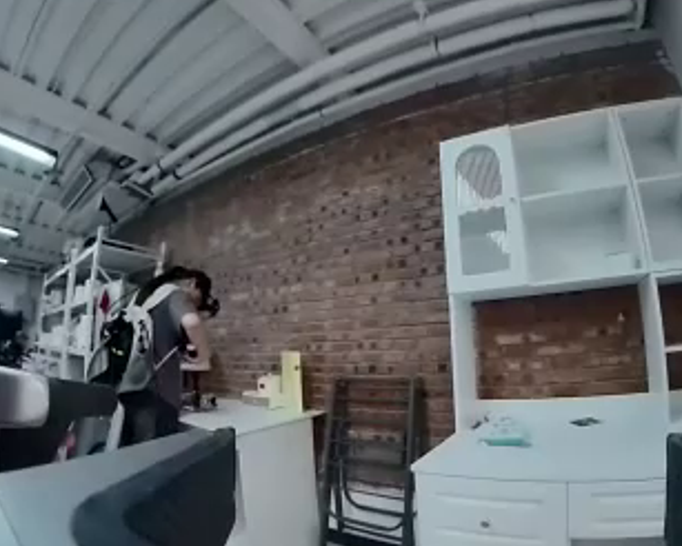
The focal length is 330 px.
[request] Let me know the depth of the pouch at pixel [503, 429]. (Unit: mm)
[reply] About 903 mm.
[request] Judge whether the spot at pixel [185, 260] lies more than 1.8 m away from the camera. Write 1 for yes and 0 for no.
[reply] 1
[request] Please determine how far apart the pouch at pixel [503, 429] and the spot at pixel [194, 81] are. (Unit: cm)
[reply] About 287.6 cm.
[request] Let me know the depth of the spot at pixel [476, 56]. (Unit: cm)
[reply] About 148.5 cm.
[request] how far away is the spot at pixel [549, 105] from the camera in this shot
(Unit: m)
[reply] About 1.360 m.
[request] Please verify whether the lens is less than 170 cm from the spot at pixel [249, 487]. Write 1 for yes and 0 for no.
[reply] 1
